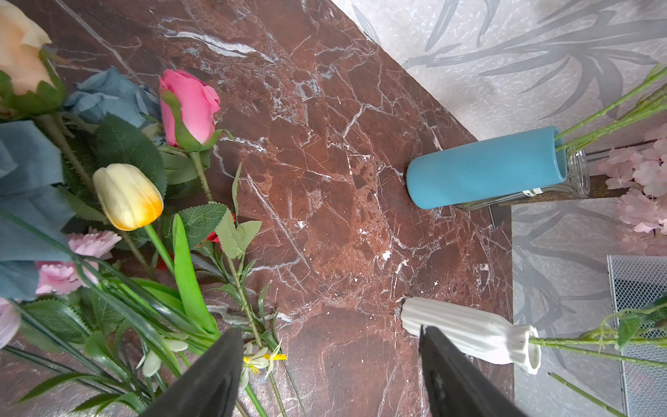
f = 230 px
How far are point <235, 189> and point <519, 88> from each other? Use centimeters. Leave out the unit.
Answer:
64.3
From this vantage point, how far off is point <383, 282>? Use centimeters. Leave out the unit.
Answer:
40.0
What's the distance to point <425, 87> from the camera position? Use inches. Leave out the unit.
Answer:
22.0
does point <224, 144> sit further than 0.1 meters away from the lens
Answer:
yes
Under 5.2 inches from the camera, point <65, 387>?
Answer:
no
